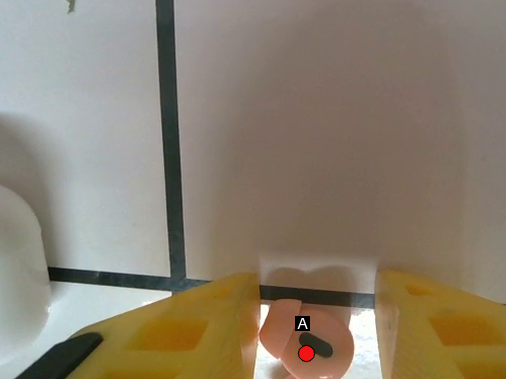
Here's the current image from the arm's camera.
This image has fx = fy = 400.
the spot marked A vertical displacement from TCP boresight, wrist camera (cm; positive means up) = -1
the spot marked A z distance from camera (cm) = 9
